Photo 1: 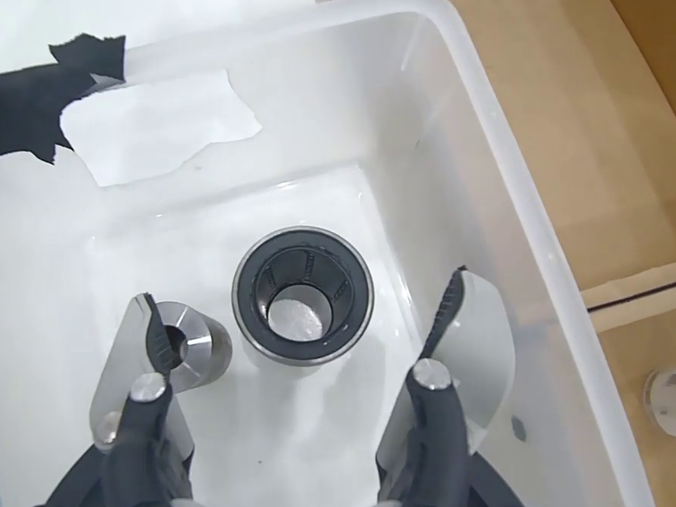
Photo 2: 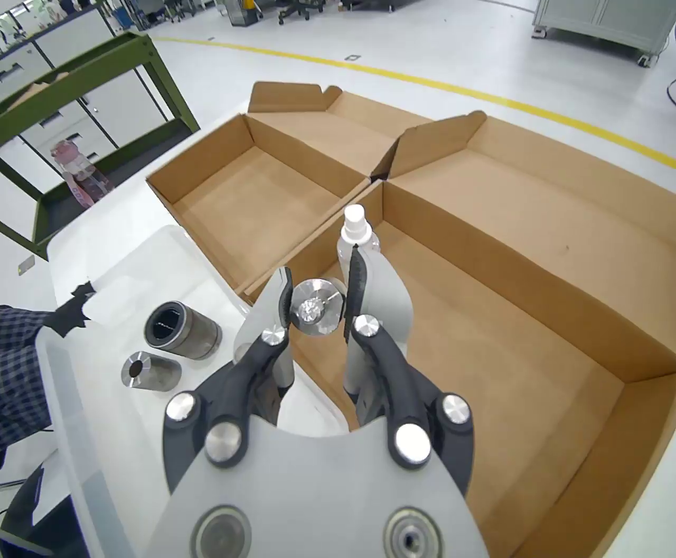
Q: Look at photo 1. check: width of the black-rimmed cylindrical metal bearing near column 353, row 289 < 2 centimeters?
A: no
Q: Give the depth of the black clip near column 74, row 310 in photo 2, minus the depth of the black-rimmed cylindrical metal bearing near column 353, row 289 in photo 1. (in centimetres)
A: 13.5 centimeters
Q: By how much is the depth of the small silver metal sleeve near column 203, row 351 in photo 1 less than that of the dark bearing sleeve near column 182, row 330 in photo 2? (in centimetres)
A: 10.9 centimeters
